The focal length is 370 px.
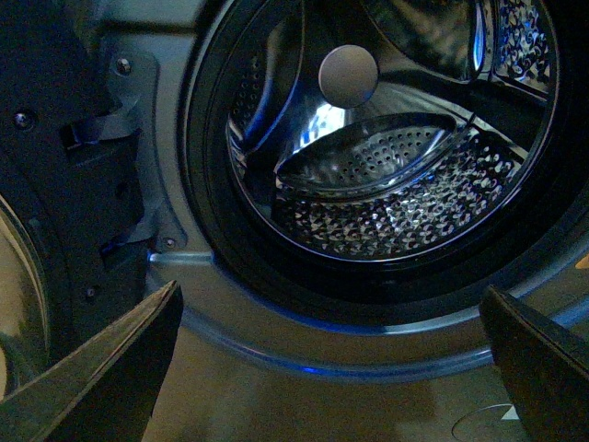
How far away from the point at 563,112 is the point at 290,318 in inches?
12.52

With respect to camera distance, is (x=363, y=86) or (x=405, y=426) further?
(x=363, y=86)

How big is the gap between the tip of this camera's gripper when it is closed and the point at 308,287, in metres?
0.27

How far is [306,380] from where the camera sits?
1.348ft

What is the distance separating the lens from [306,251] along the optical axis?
0.41m

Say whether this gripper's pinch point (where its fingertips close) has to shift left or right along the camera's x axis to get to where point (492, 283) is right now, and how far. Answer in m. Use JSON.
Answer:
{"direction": "right", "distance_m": 0.191}

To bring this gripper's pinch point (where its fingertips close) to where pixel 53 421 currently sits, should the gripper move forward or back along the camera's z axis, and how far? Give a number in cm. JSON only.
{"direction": "back", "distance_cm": 4.6}

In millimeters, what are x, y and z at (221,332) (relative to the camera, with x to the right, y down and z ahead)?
(-73, 107, 368)

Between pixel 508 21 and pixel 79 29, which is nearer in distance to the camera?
pixel 79 29

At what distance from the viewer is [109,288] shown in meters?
0.26

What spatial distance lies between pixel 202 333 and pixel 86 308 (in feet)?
0.46

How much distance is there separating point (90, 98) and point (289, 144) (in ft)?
1.77

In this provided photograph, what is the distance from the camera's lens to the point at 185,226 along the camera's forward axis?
12.14 inches

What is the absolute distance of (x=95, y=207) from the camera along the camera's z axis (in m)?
0.23

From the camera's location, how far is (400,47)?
641 millimetres

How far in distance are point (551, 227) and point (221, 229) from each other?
0.988ft

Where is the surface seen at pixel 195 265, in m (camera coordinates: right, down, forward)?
(-0.087, 0.035, 0.325)

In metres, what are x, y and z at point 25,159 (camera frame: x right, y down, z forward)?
(-0.135, -0.033, 0.183)

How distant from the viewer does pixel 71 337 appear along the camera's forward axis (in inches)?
9.29

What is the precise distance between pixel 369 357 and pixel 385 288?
3.07 inches

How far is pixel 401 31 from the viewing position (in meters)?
0.62

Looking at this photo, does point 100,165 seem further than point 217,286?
No

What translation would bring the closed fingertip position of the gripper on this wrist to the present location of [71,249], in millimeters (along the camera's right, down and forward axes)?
(-144, -5, 116)

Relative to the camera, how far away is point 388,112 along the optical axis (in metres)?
0.72

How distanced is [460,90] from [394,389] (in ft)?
1.84

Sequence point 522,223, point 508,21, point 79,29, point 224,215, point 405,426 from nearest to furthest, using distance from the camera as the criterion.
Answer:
point 79,29 → point 224,215 → point 522,223 → point 405,426 → point 508,21

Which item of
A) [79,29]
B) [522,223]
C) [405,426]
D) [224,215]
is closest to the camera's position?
[79,29]
